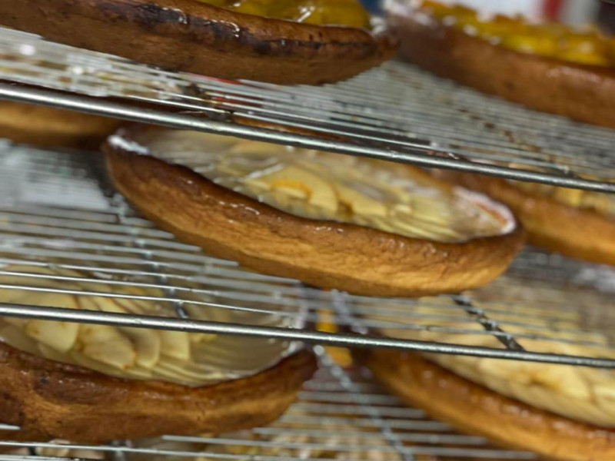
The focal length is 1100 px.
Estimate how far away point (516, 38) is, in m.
0.391
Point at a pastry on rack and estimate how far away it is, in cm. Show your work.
Position in the image: (313, 213)
Edges: (107, 164), (513, 256)
Size in pixels = sqrt((513 - 107)^2 + (256 - 164)^2) = 416 px
True size: about 11.8 cm
Depth = focal length * true size / size in pixels = 1100 * 11.8 / 416 = 31.2 cm
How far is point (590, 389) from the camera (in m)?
0.337
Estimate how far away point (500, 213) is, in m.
0.355
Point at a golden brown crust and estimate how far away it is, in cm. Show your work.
Position in the image: (304, 236)
Edges: (116, 187), (491, 279)
Size in pixels = sqrt((491 - 116)^2 + (279 - 187)^2) = 386 px
True size: about 10.5 cm
Depth = focal length * true size / size in pixels = 1100 * 10.5 / 386 = 29.9 cm
